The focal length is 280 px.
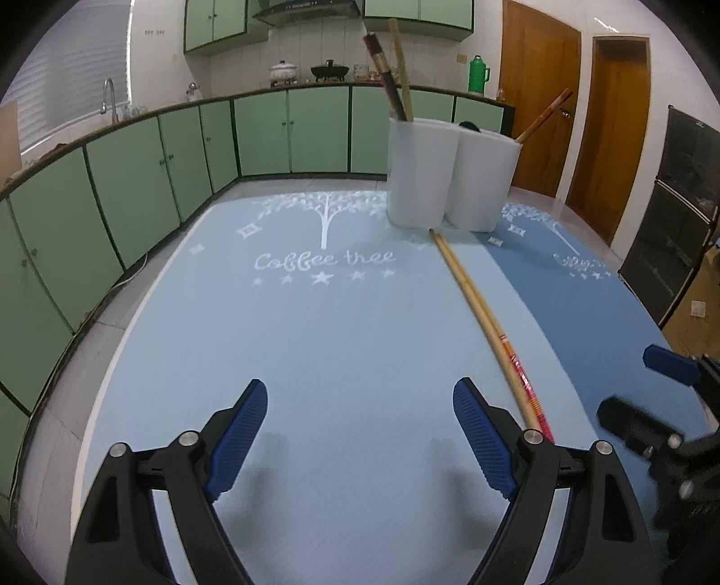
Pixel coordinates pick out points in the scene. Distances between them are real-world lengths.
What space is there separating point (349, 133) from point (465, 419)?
6.880 ft

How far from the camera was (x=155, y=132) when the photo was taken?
92.5 cm

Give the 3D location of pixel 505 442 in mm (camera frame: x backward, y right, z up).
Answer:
(-70, 45, -43)

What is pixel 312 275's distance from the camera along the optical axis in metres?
0.236

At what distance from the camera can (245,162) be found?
75.99 inches

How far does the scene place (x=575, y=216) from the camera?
1.938 metres

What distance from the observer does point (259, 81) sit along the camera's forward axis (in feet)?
5.942

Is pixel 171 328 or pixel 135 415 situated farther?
pixel 171 328

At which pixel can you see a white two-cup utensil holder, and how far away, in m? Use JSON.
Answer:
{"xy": [450, 176], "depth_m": 0.268}

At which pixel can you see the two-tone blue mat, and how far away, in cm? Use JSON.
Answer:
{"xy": [314, 341], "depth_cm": 18.4}

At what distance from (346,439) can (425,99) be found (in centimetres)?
207.4

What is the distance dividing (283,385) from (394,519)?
0.100m

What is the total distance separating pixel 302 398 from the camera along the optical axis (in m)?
0.152

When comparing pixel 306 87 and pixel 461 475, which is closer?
pixel 461 475

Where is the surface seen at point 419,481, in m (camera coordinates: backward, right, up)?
(-0.117, 0.030, -0.089)

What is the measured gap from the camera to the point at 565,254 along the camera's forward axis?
0.959ft

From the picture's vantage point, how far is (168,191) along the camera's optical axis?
118.4 cm

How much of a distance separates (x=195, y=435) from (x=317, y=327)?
12.9 centimetres

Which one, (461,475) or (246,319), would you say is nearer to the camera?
(461,475)
